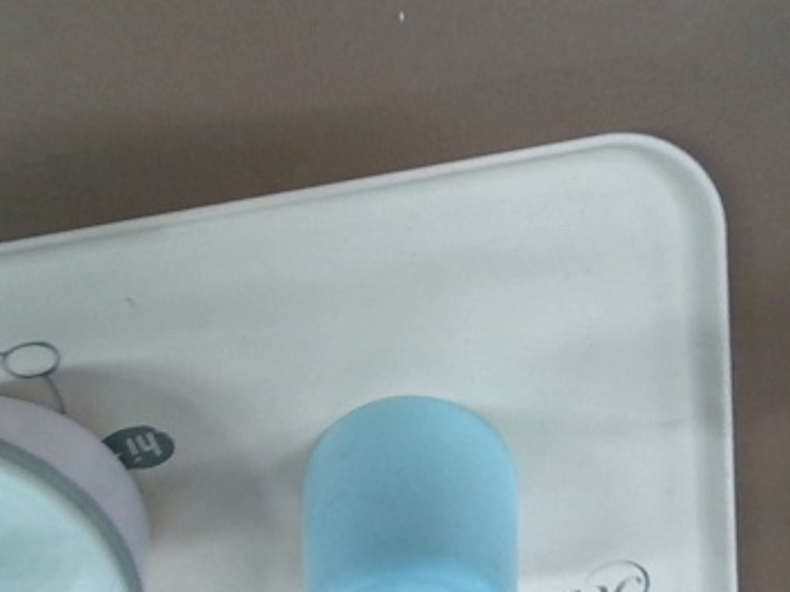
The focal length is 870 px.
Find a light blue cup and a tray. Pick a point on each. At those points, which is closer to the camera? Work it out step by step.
Light blue cup: at (408, 488), depth ≈ 24.6 cm
Tray: at (541, 288), depth ≈ 27.8 cm
Comparison: 24.6 < 27.8
Closer: light blue cup
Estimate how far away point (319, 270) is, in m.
0.274
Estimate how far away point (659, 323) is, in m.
0.284
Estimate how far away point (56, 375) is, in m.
0.285
